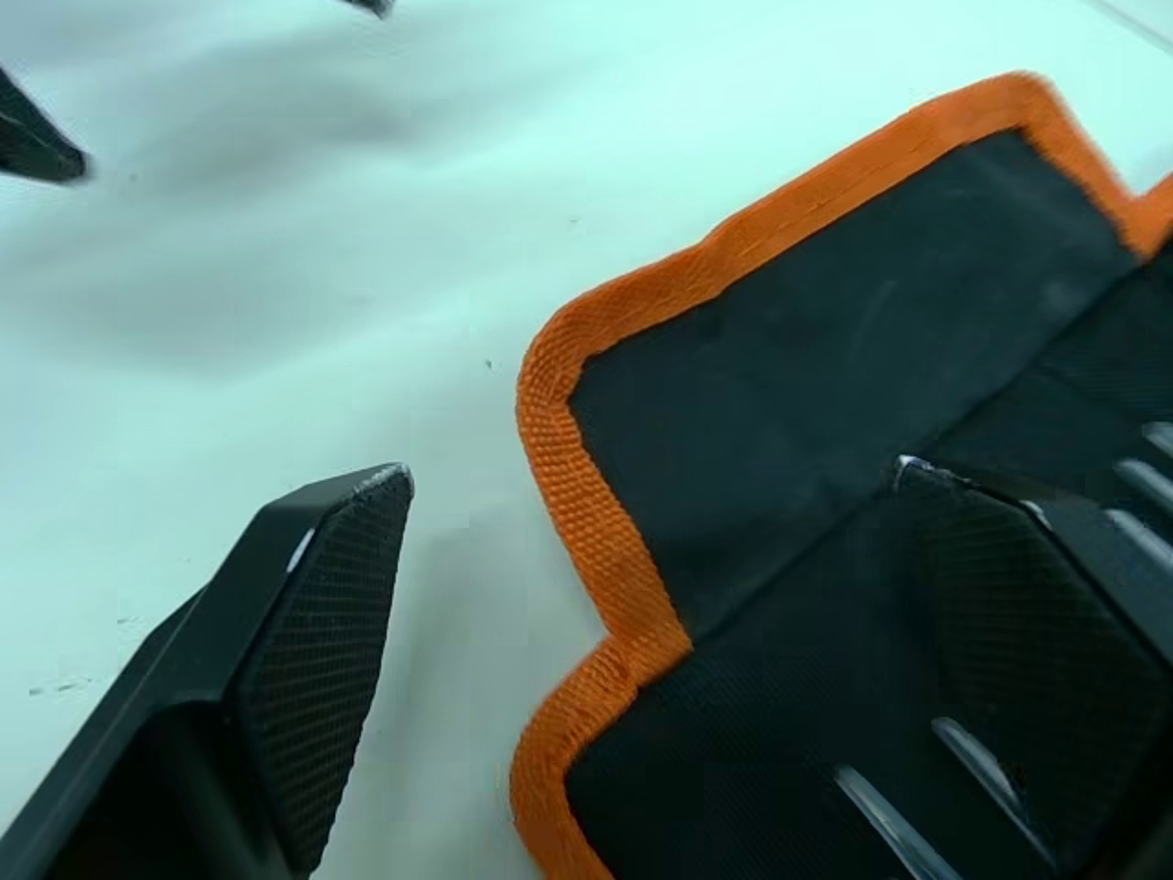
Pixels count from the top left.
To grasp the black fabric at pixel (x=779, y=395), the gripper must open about 4.2 cm.
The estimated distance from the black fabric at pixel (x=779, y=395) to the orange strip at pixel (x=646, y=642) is 4.8 cm.
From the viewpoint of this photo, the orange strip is 10.2 cm away.
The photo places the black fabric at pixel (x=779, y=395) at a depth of 12.2 cm.
